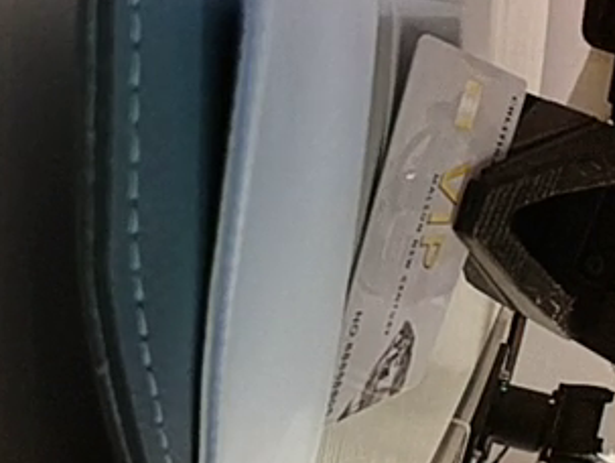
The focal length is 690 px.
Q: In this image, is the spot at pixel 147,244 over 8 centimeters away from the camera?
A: No.
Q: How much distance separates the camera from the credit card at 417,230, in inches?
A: About 6.0 inches.
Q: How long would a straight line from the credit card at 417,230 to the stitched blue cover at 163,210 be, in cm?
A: About 9.9 centimeters.
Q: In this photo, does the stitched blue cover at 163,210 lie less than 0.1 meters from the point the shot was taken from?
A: Yes.
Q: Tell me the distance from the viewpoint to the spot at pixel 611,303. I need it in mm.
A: About 205 millimeters.
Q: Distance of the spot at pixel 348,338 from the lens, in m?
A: About 0.142 meters.
